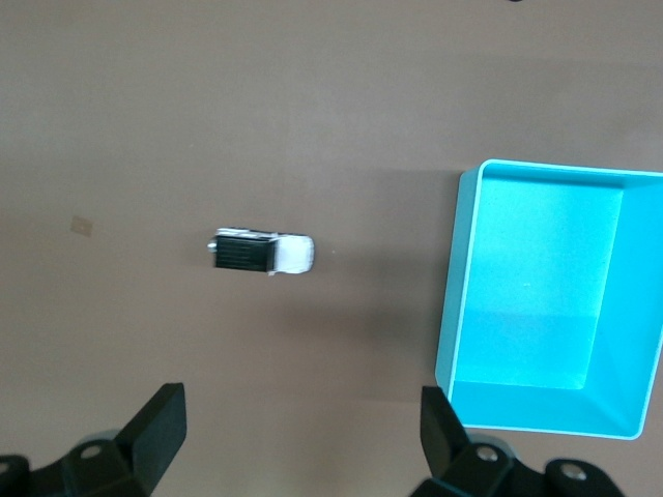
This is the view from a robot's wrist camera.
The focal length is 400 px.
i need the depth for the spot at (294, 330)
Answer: ~575 millimeters
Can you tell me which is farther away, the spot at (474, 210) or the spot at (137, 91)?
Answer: the spot at (137, 91)
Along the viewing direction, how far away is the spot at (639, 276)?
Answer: ~495 millimeters
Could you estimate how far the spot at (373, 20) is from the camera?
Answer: ~502 millimeters
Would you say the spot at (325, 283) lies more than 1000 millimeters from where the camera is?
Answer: no
